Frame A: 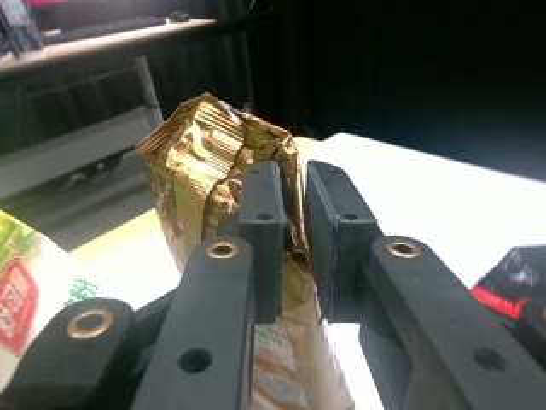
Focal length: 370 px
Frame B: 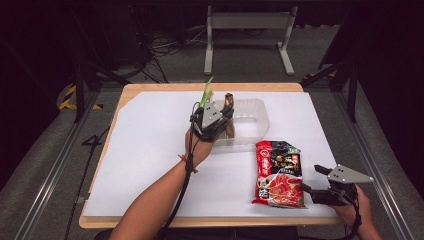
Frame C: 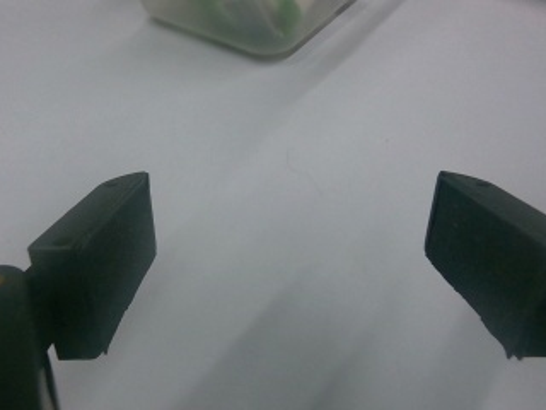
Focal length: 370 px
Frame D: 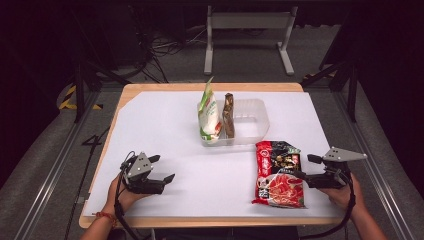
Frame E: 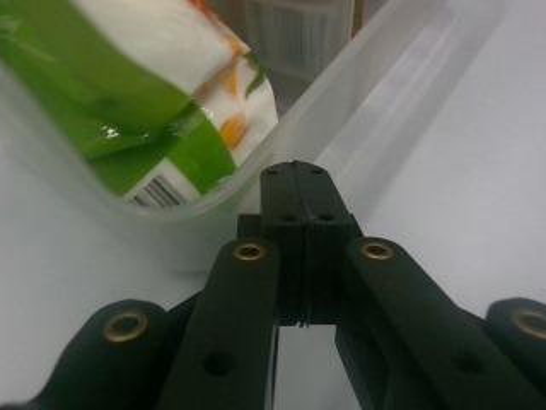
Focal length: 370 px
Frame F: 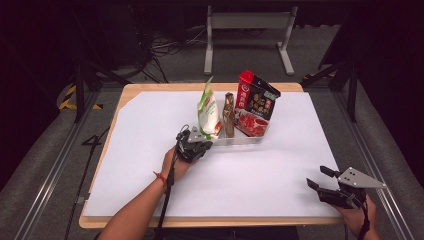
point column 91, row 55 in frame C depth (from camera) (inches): 10.0
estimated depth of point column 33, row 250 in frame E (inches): 5.3
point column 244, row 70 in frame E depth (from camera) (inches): 4.2
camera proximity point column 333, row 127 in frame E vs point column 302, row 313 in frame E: point column 302, row 313 in frame E
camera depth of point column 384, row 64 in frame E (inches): 6.8
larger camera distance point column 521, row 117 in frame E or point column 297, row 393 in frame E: point column 521, row 117 in frame E
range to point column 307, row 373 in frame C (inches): 4.8
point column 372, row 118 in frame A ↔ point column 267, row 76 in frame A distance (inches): 16.8
